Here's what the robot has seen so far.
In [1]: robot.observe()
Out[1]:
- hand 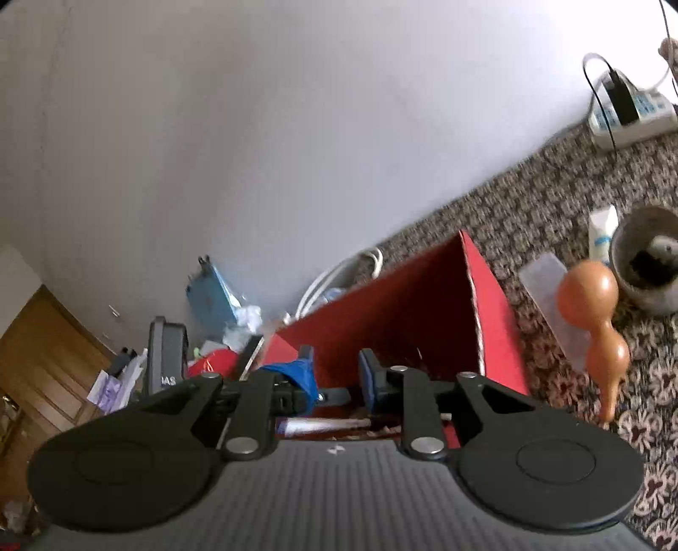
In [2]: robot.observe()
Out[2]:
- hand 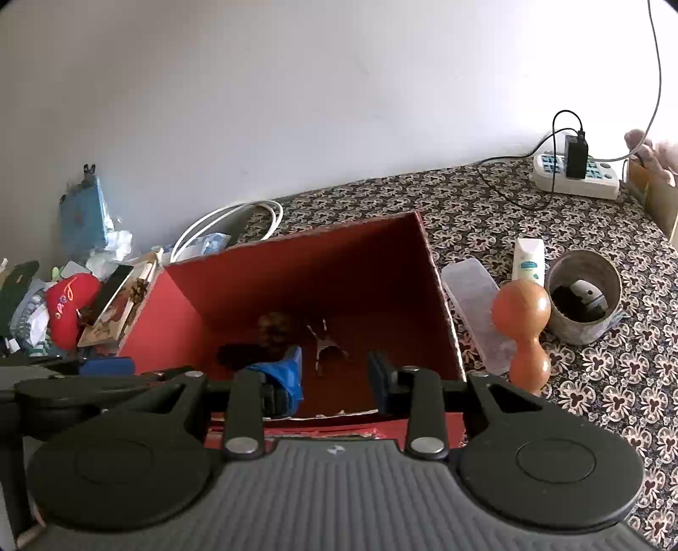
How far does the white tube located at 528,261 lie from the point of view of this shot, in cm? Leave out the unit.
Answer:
32.4
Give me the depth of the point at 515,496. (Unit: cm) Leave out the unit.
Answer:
3.9
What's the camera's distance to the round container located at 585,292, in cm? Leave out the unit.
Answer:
26.6
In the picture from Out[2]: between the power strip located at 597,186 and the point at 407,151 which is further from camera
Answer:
point at 407,151
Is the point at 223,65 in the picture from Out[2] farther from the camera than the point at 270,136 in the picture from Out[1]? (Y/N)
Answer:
N
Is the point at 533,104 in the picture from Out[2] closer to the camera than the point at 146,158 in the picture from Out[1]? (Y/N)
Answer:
Y
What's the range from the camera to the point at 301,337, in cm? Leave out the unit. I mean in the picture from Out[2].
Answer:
34.9
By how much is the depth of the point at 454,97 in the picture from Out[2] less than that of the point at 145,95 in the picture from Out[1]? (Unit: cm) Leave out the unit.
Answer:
11.4
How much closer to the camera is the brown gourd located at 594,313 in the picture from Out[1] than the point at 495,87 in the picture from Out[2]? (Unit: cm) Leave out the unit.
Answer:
27.1
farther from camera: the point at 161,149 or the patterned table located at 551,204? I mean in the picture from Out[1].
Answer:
point at 161,149
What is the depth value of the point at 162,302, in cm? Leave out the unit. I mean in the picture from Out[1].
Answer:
115.6
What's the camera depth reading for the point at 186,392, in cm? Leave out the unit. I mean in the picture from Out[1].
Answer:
7.5
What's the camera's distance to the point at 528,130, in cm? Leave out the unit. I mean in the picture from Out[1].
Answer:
45.2
